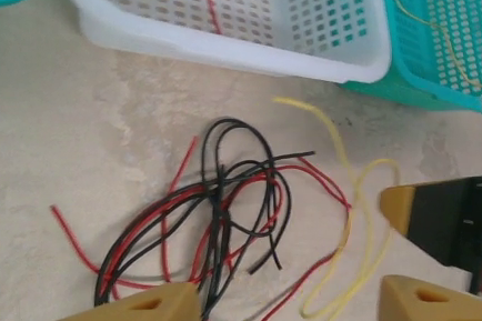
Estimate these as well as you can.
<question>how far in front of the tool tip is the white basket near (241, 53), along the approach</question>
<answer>approximately 19.7 centimetres</answer>
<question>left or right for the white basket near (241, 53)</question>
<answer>left</answer>
